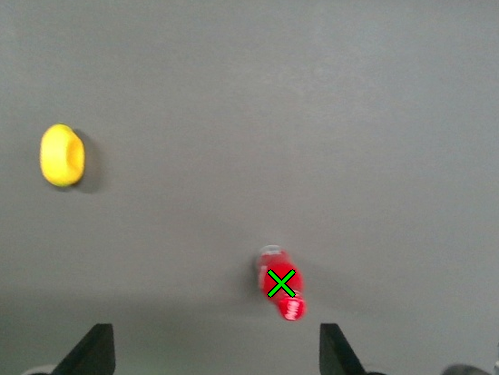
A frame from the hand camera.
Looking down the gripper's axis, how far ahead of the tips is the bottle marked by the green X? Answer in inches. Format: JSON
{"estimate_in": 8.8}
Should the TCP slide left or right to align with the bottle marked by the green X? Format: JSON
{"estimate": "right"}
